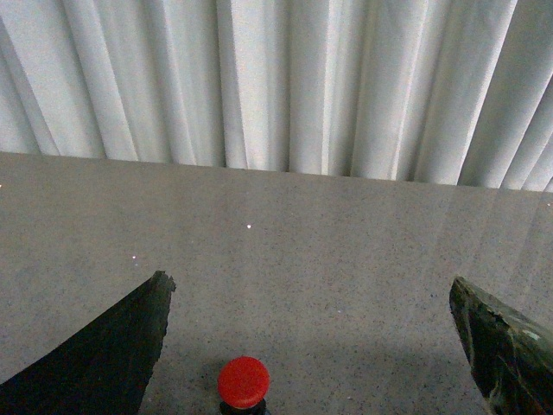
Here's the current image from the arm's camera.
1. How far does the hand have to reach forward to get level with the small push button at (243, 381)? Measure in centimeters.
roughly 7.6 cm
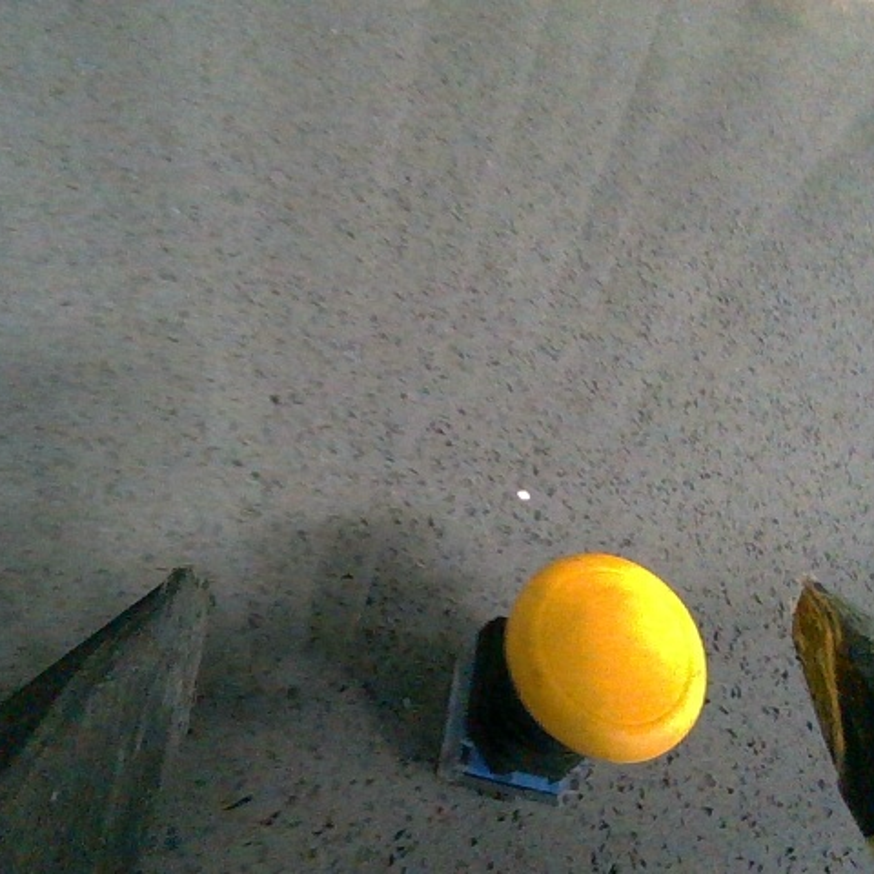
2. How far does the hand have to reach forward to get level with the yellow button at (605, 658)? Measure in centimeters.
roughly 1.6 cm
